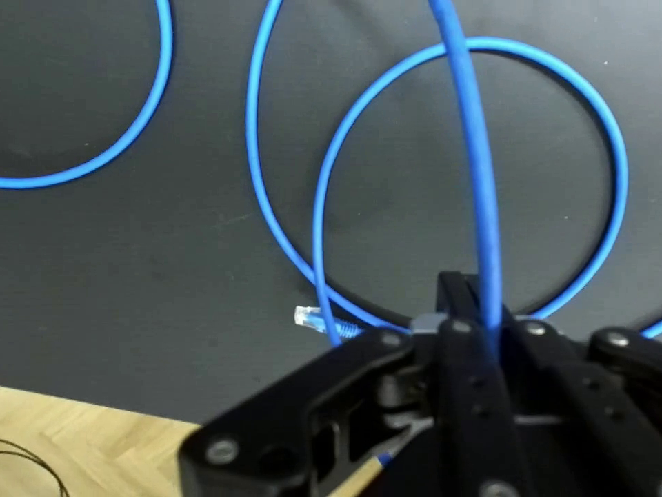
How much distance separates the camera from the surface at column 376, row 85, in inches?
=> 10.8 inches
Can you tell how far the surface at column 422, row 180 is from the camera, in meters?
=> 0.289 meters
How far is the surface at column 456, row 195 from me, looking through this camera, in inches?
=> 11.3 inches
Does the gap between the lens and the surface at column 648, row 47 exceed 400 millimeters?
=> no
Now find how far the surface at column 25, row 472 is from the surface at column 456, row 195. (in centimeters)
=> 161.6 centimeters
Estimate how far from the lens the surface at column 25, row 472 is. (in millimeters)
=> 1462 millimeters
